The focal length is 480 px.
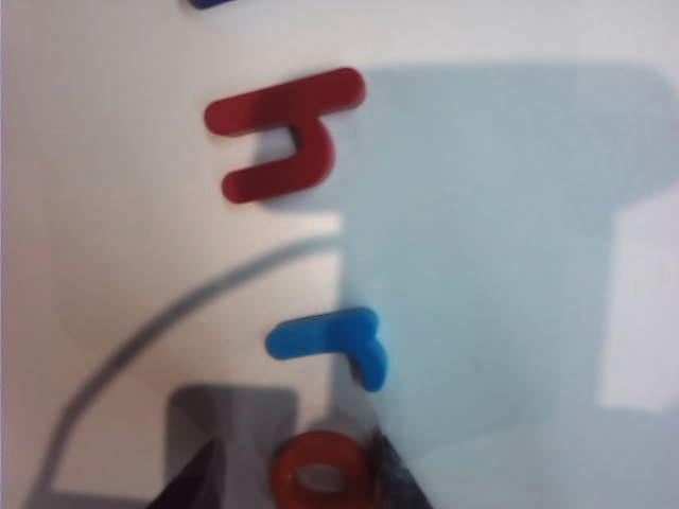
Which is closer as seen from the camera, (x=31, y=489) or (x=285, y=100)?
(x=285, y=100)

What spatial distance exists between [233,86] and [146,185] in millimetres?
26

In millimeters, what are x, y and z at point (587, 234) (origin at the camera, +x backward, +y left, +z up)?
(-87, -43, 3)

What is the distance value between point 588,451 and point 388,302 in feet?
0.156

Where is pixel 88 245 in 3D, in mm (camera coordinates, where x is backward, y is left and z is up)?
(-99, 53, 2)

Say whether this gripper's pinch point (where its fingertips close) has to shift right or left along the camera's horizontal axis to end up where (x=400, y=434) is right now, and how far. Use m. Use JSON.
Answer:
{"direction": "right", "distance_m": 0.020}

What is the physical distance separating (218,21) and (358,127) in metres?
0.033

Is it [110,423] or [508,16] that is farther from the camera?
[110,423]

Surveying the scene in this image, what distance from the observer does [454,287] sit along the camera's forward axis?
0.300 ft

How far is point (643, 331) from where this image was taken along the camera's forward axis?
0.290 feet

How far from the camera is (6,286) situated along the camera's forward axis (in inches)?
4.05

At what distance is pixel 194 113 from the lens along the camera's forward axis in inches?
3.65

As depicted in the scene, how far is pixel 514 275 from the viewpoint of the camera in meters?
0.090

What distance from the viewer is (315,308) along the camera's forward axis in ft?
0.312

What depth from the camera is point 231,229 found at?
95 millimetres

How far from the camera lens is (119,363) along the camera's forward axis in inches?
4.02

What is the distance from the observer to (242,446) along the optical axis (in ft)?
0.335

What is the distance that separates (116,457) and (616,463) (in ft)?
0.337

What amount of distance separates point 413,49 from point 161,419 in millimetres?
89

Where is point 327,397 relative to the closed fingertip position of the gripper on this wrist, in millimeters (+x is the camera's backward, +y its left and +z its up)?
(-2, -5, 8)

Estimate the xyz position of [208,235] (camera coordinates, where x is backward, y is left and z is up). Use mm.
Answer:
(-96, 27, 3)

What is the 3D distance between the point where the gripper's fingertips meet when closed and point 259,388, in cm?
1.3

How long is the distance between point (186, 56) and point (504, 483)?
0.103m
